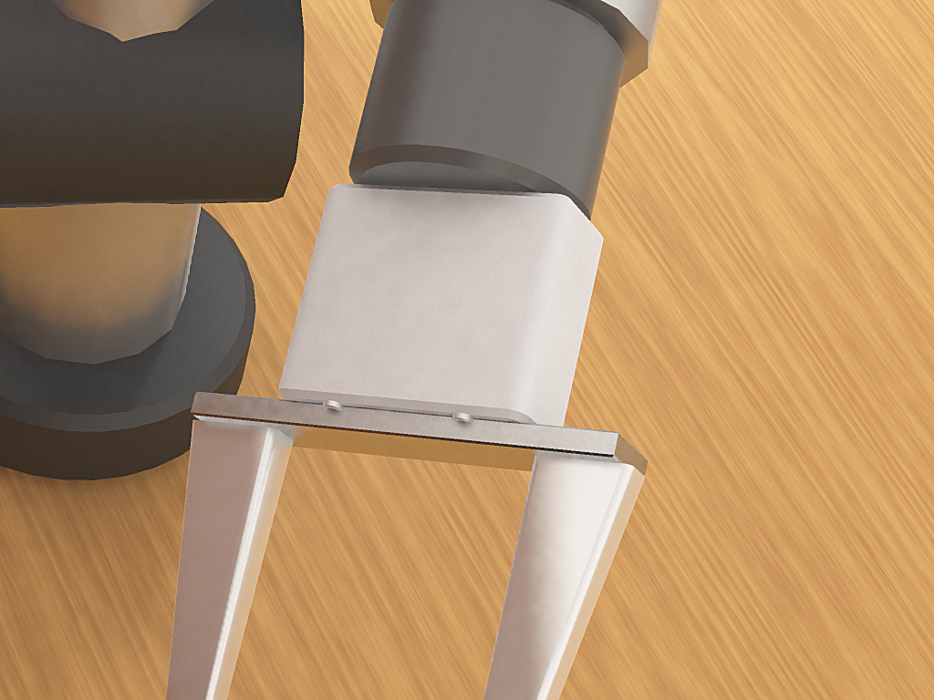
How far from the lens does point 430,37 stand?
0.56 m

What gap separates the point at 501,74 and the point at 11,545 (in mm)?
306

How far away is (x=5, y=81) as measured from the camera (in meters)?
0.68

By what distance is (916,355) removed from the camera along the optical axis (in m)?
0.92

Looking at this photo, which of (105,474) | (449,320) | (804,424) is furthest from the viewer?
(804,424)

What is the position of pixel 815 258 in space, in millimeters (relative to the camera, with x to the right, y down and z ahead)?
(139, -36, 942)

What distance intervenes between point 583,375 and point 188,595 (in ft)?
1.12

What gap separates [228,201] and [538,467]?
0.795 feet

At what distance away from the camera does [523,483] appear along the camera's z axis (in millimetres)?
839

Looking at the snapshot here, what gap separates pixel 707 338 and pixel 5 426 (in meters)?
0.28

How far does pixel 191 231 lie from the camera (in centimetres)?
77.3

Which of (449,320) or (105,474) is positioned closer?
(449,320)

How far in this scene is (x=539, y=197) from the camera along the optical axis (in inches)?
21.57

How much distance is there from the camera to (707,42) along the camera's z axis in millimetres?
1012

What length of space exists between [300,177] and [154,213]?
0.17 metres

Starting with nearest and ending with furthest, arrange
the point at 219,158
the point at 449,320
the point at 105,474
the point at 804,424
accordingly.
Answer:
the point at 449,320, the point at 219,158, the point at 105,474, the point at 804,424

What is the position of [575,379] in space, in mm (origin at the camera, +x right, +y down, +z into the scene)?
(40, 11, 875)

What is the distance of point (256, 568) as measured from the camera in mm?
561

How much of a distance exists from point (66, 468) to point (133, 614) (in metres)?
0.06

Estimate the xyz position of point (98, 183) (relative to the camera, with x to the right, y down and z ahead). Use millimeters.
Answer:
(-110, -50, 707)

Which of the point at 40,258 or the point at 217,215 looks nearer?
the point at 40,258

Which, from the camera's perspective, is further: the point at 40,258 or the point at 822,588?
the point at 822,588

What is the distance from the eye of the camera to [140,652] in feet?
2.50
